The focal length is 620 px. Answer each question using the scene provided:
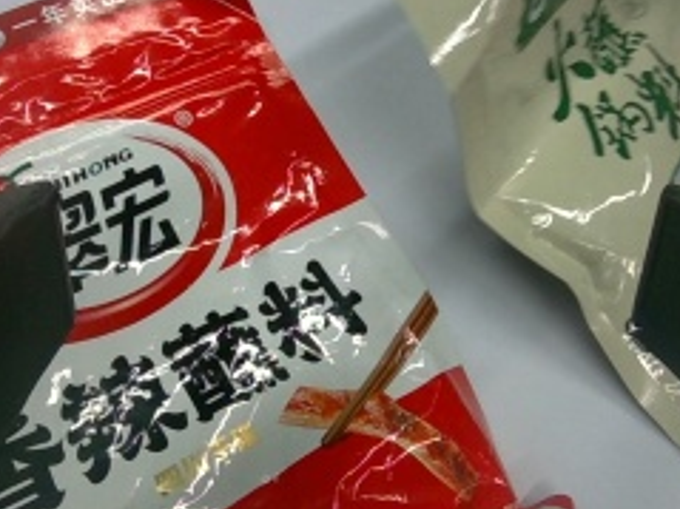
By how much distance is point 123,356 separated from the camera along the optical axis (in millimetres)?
159

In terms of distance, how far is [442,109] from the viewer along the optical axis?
0.211 meters

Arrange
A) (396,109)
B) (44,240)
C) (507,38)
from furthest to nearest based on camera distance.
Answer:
(396,109) → (507,38) → (44,240)

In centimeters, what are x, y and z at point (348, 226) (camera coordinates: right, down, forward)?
(0.2, -0.9, 18.8)

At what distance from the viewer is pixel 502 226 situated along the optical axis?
0.599 feet

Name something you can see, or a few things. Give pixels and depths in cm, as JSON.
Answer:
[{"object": "red packet", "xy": [180, 325], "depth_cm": 16.6}]

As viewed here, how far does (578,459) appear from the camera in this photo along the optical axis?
17.7 centimetres

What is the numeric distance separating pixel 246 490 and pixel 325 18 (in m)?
0.158

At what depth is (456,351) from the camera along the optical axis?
18.1 centimetres

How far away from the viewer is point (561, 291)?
0.194m

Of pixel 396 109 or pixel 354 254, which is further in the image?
pixel 396 109

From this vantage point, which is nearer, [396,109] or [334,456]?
[334,456]

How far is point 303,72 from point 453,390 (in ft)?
0.375

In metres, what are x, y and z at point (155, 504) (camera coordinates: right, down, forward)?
(-0.043, 0.058, 0.142)

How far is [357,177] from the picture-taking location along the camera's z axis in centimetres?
19.6

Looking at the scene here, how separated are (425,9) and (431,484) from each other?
4.70 inches

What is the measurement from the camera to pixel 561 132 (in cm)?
19.0

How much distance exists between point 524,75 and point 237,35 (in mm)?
91
